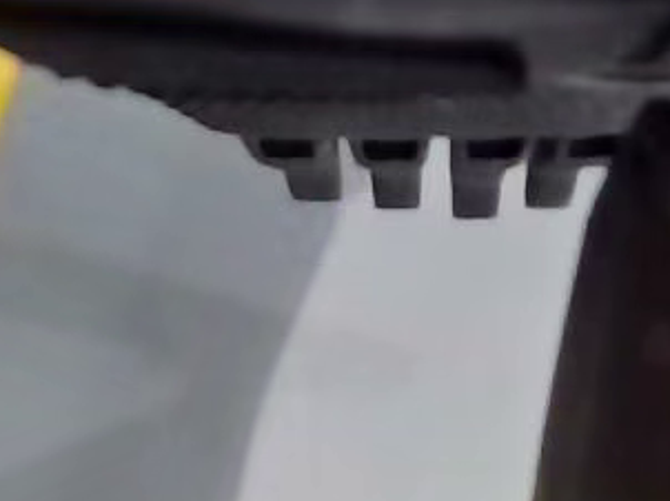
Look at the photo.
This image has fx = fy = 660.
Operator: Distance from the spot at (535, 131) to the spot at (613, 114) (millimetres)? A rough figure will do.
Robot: 10 millimeters
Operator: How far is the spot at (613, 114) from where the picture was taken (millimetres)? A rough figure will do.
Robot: 64 millimeters
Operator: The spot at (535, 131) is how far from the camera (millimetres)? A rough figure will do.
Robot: 72 millimeters
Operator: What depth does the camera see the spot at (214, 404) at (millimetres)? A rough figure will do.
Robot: 563 millimeters
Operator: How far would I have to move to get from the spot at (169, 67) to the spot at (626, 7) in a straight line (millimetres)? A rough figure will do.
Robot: 39 millimeters
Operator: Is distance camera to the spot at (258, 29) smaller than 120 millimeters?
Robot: yes
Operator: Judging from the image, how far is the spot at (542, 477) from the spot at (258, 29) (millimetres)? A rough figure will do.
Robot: 51 millimeters
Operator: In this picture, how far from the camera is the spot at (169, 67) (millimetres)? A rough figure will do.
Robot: 62 millimeters
